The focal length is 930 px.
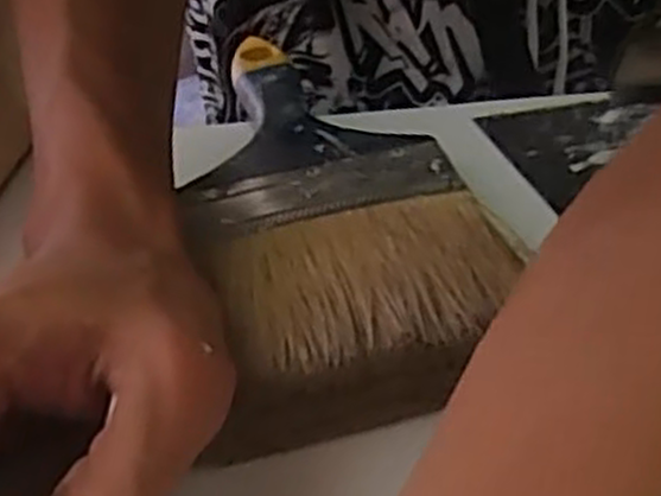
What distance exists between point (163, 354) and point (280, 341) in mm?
44

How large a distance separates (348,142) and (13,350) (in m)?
0.17

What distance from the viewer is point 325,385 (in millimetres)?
230

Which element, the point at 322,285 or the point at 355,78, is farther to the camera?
the point at 355,78

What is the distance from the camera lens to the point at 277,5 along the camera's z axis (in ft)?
1.78

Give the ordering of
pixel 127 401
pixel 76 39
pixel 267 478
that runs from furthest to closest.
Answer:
pixel 76 39
pixel 267 478
pixel 127 401

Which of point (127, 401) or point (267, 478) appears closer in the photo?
point (127, 401)

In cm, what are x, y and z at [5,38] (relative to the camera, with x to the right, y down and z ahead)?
(-13.1, -8.5, 38.1)

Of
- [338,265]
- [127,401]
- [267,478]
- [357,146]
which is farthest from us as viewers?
[357,146]

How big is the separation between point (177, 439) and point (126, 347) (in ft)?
0.08

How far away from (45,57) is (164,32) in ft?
0.15

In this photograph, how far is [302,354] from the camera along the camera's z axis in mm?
231

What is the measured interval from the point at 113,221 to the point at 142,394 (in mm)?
74

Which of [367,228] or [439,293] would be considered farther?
[367,228]

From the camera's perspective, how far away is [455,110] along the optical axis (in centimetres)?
37.9

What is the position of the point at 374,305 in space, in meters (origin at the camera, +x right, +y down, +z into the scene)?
(0.011, 0.015, 0.241)

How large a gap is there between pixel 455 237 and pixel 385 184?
0.04m

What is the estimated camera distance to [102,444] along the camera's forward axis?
191mm

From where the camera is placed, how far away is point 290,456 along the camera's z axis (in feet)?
0.78

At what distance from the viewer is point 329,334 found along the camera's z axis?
0.23m

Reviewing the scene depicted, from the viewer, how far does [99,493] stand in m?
0.18

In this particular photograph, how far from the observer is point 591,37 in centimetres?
54.0

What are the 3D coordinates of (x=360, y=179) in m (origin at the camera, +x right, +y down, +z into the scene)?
(0.010, -0.023, 0.311)
